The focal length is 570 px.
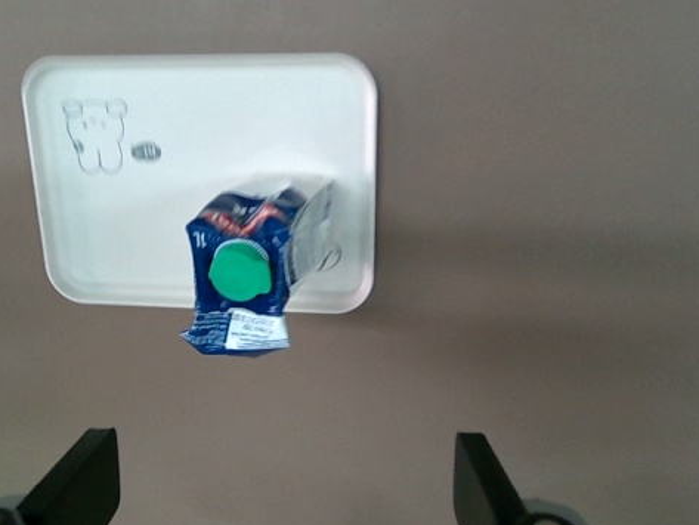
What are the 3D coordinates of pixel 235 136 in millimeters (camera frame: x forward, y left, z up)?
(487, 98, 109)

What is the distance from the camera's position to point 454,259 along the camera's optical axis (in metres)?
0.504

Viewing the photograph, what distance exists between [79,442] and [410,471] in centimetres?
47.6

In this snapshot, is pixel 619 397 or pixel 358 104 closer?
pixel 358 104

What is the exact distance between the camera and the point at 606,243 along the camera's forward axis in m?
0.487

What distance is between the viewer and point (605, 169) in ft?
1.540

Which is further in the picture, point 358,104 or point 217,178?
point 217,178

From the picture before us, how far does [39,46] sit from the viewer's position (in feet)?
1.577

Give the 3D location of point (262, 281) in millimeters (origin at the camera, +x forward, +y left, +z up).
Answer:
(310, 47, -10)

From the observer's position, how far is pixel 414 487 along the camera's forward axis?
575 mm

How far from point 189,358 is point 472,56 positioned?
37.6 centimetres

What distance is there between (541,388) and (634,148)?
0.224m

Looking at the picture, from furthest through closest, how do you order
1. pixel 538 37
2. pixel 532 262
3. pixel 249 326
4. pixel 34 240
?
pixel 34 240
pixel 532 262
pixel 538 37
pixel 249 326

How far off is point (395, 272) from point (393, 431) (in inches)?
6.31

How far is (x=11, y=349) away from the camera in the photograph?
22.57 inches

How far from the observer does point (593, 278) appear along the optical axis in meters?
0.497

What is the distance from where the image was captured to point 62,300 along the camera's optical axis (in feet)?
1.807

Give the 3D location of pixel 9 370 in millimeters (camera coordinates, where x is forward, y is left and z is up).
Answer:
(581, 352, -112)

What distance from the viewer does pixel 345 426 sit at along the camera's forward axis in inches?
22.15

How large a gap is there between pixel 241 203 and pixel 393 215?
17.1 centimetres

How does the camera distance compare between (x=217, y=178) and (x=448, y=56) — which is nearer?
(x=448, y=56)

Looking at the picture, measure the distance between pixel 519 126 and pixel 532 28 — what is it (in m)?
0.075

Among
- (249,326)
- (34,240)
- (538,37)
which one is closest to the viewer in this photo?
(249,326)
